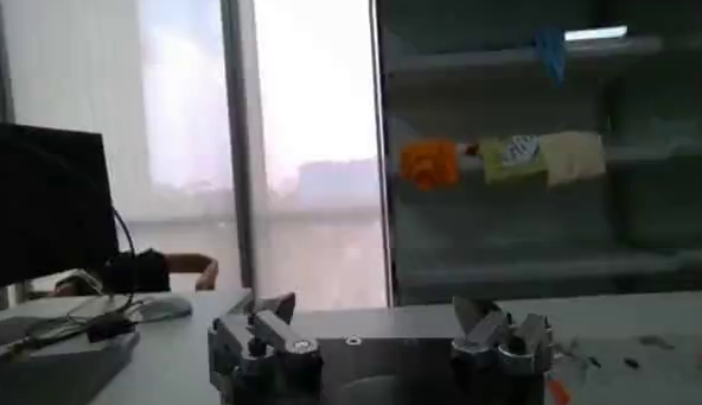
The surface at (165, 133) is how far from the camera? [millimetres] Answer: 1966 mm
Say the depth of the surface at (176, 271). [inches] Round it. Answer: 71 in
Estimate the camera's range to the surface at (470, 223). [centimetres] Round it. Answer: 163 cm
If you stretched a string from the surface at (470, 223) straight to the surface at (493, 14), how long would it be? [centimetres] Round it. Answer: 87 cm
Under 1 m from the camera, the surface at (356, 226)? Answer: nope
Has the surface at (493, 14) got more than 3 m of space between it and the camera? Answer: nope
